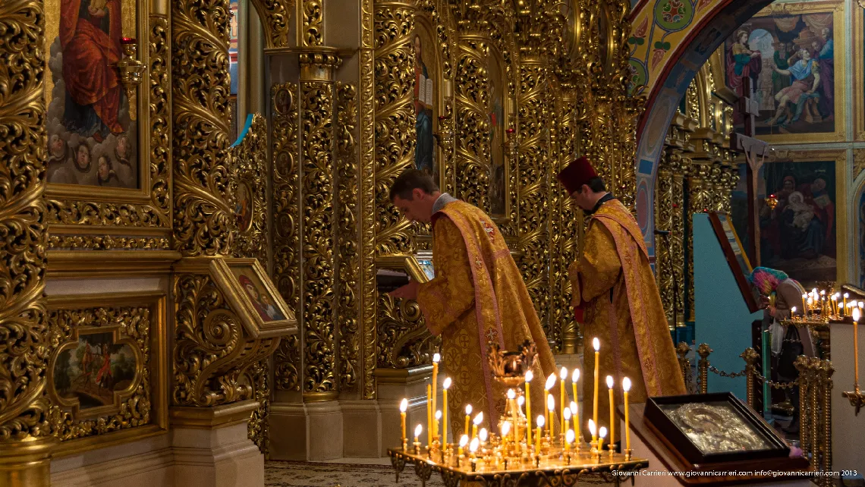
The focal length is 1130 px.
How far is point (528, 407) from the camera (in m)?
3.419
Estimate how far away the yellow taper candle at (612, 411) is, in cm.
331.2
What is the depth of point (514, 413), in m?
3.395
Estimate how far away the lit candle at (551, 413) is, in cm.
329.7
